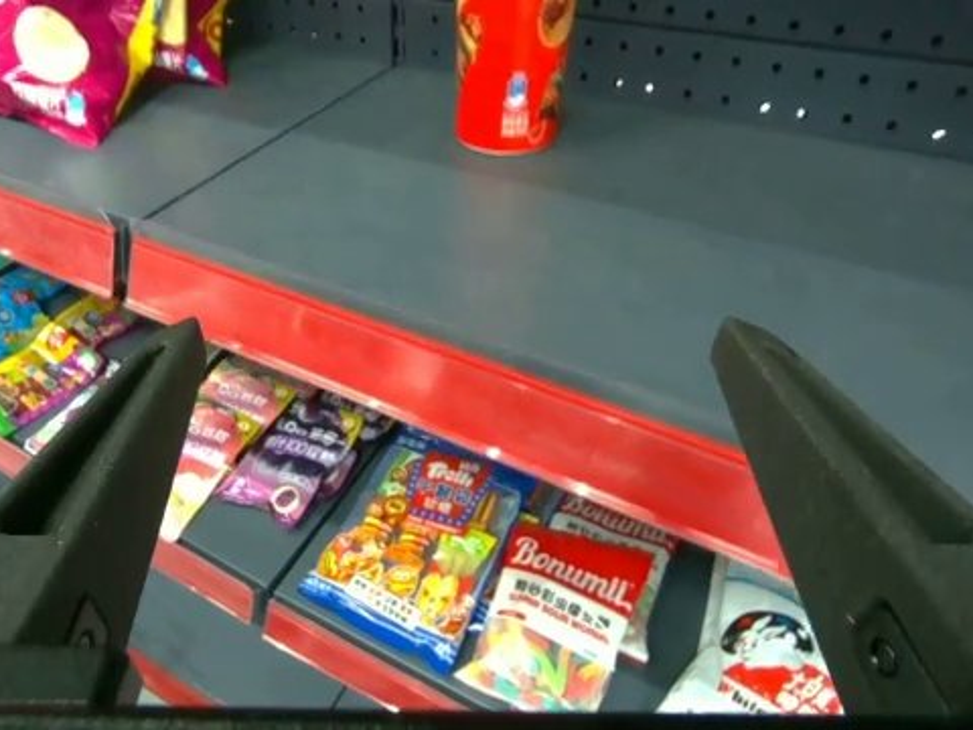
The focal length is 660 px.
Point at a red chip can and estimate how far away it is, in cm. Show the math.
Location: (511, 31)
Edges: (459, 77), (560, 77)
Size in the image = 560 - 459 = 101 px
True size ≈ 6.0 cm
Distance = focal length · true size / size in the image = 660 · 6.0 / 101 = 39.2 cm
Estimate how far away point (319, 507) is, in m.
0.733
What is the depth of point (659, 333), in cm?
28.7
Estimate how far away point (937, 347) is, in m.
0.280
